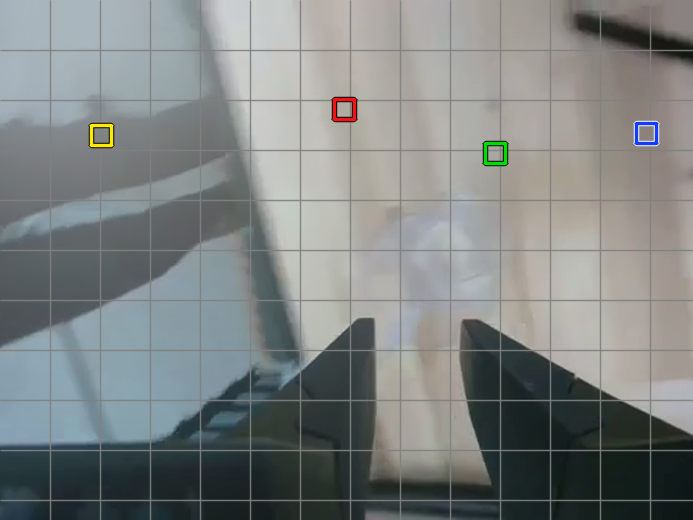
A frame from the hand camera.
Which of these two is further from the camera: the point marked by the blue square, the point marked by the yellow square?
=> It would be the point marked by the yellow square.
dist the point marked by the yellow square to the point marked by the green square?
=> They're about 753 mm apart.
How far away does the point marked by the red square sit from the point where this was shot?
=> I'd estimate 314 mm.
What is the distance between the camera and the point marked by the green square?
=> Maybe 281 mm.
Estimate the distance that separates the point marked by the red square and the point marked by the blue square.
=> Around 183 mm, point to point.
